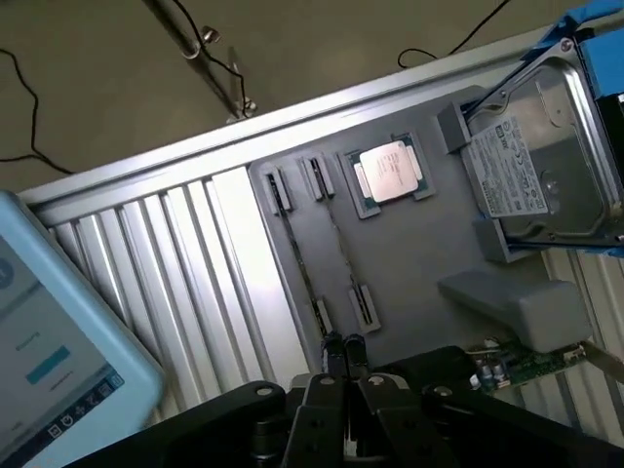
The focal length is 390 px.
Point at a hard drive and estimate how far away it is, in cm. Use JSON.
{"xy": [541, 170], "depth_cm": 21.2}
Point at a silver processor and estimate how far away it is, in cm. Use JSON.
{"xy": [390, 174], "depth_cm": 30.3}
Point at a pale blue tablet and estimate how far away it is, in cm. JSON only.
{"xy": [58, 361], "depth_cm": 29.0}
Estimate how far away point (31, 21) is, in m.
1.192
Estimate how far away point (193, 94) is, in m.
1.183
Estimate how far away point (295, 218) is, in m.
0.317
